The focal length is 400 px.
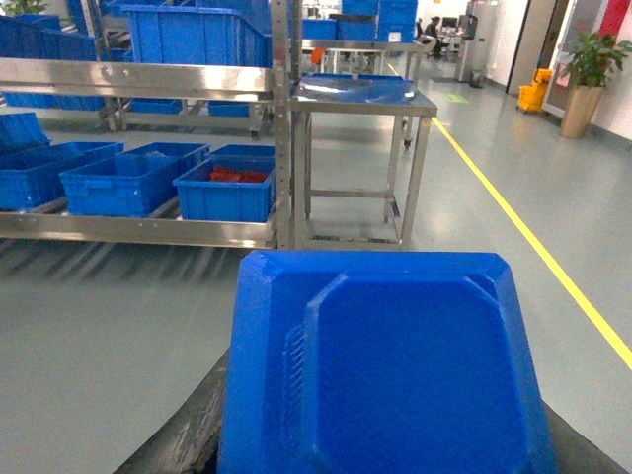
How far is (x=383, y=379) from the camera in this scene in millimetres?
63

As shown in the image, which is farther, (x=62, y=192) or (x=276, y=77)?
(x=62, y=192)

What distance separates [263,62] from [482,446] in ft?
5.780

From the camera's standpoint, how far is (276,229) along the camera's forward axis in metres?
1.640

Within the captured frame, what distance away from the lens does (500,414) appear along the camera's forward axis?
0.202ft

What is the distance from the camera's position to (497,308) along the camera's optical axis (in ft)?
0.213

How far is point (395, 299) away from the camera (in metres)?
0.064

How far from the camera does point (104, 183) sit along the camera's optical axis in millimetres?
1518

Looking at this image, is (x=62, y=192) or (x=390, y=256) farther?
(x=62, y=192)

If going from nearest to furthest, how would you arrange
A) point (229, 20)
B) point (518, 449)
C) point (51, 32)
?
point (518, 449), point (229, 20), point (51, 32)

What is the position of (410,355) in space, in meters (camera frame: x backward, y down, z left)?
(-0.064, 0.017, -0.014)

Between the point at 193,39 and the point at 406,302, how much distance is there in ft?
4.508

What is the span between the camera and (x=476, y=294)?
0.065 metres

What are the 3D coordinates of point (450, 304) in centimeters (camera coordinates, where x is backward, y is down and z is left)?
(-6.5, 0.9, -2.0)

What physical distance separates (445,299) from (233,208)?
1512 millimetres

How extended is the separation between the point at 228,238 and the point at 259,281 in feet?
4.994

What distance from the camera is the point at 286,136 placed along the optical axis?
1.459 metres

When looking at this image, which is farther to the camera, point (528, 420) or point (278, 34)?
point (278, 34)

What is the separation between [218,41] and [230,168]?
747 millimetres

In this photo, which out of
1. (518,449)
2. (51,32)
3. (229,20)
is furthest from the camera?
(51,32)

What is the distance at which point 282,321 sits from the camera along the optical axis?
65 mm

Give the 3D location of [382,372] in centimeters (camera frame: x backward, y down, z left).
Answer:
(-6.3, 2.0, -0.9)

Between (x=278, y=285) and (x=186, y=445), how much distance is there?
1.12 inches
